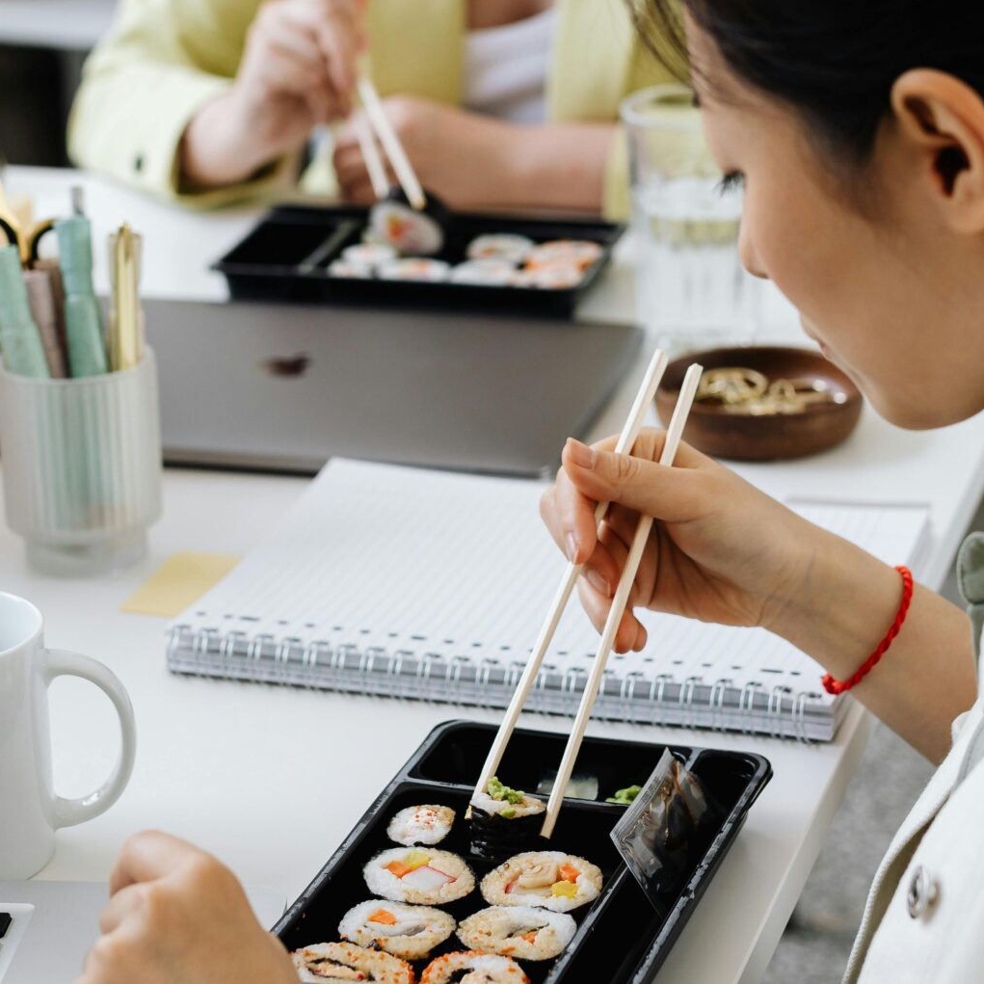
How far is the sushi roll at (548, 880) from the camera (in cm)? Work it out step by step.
Edges: (482, 878), (600, 890)
Physical size ≈ 4.7 cm
Size in the image = √((600 − 482)² + (890 − 878)²) = 119 px
Focal length ≈ 2380 px
Distance from the camera = focal length × physical size ÷ size in the image = 2380 × 4.7 ÷ 119 = 94.0 cm
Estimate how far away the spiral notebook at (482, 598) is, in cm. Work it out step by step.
Edges: (165, 650), (842, 703)
Physical size ≈ 33.1 cm
Size in the image = √((842 − 165)² + (703 − 650)²) = 679 px
Distance from the camera = focal length × physical size ÷ size in the image = 2380 × 33.1 ÷ 679 = 116.0 cm
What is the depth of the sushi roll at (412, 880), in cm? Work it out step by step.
Edges: (363, 871), (475, 879)
Physical size ≈ 4.4 cm
Size in the image = √((475 − 363)² + (879 − 871)²) = 112 px
Distance from the camera = focal length × physical size ÷ size in the image = 2380 × 4.4 ÷ 112 = 93.5 cm
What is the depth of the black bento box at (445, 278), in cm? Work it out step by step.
Edges: (227, 250), (604, 270)
Physical size ≈ 26.7 cm
Size in the image = √((604 − 227)² + (270 − 250)²) = 378 px
Distance from the camera = focal length × physical size ÷ size in the image = 2380 × 26.7 ÷ 378 = 168.1 cm
